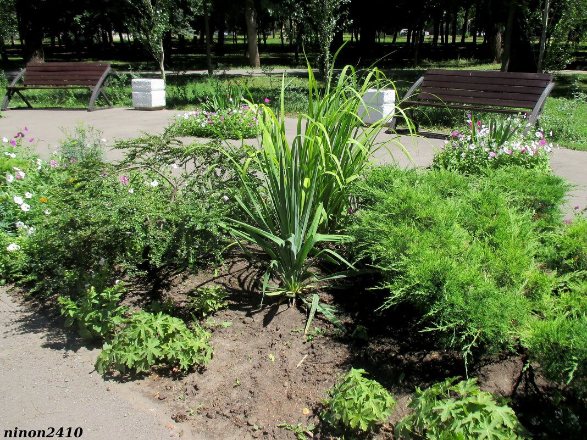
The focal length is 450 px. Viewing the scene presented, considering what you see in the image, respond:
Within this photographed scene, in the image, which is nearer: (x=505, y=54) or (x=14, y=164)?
(x=14, y=164)

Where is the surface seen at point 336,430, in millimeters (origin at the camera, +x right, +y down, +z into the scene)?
(203, 1003, 2160)

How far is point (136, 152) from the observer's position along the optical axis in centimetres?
362

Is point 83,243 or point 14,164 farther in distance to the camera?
point 14,164

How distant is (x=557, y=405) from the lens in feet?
6.30

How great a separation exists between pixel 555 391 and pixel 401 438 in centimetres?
69

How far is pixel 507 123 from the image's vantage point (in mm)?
5211

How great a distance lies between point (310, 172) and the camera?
2.90m

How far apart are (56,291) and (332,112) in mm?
2421

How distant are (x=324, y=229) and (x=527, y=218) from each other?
53.1 inches

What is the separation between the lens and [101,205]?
2.99 m

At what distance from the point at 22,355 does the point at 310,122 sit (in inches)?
91.3

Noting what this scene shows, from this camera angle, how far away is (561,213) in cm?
327

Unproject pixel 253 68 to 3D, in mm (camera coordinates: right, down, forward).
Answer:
(-1926, -7231, 21609)

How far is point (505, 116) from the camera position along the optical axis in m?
7.77

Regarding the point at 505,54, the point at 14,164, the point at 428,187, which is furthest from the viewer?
the point at 505,54

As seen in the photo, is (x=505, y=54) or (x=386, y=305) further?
(x=505, y=54)

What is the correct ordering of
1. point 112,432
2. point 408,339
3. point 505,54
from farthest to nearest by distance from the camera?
1. point 505,54
2. point 408,339
3. point 112,432

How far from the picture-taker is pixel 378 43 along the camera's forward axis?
135ft

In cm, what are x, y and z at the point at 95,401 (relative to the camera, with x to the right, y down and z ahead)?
(-105, 96, 240)

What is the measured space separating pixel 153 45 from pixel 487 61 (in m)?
18.9

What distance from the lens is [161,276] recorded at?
3.44 meters

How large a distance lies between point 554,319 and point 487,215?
2.98 ft
